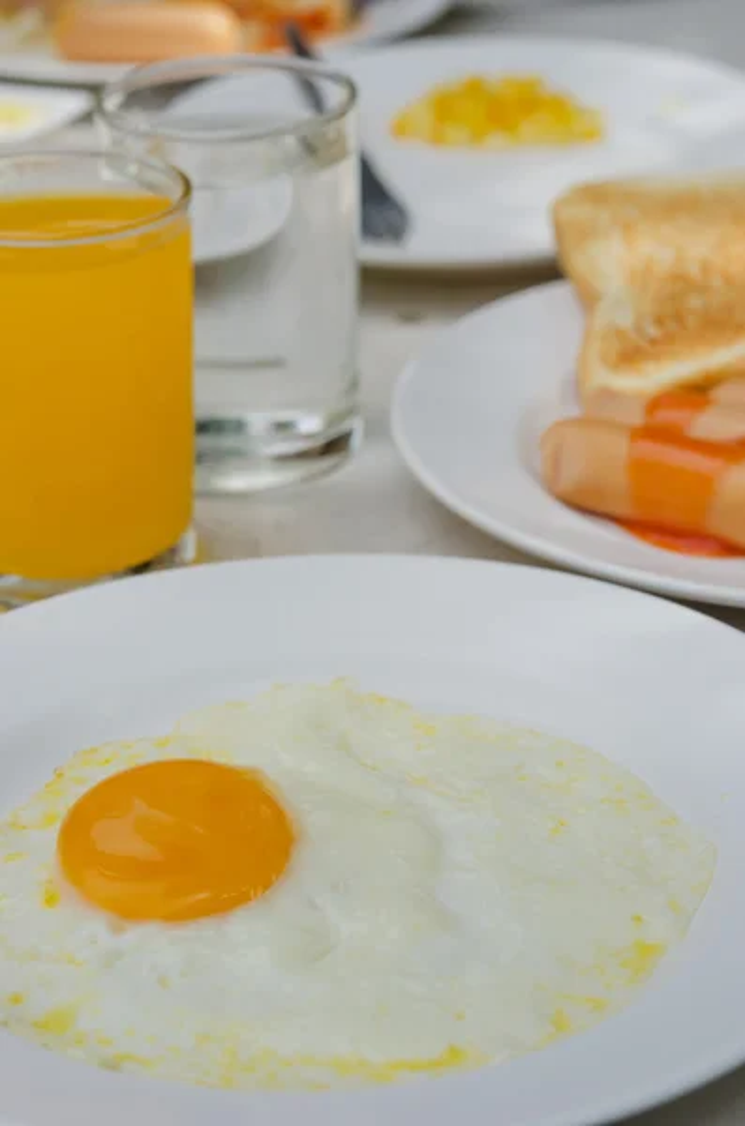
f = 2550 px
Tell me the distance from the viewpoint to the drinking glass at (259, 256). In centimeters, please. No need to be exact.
60 centimeters.
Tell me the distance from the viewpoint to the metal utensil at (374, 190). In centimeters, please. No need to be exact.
75 centimeters.
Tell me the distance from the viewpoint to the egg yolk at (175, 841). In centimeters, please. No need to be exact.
46 centimeters.
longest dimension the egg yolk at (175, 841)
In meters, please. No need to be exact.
That's around 0.04 meters.
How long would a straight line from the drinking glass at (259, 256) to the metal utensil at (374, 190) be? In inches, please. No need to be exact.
Roughly 6 inches in a straight line.
